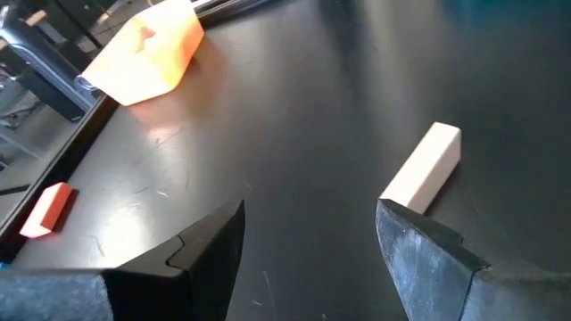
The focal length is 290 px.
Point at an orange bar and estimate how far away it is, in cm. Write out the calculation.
Position in the image: (46, 212)
Opposite edges: (32, 237), (63, 183)
Span in the image = √((63 - 32)² + (237 - 183)²) = 62 px
True span ≈ 6.6 cm
Depth = focal length × true span / span in the image = 290 × 6.6 / 62 = 30.9 cm
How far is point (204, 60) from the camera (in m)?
0.439
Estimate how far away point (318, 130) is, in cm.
24.7
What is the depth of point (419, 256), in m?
0.078
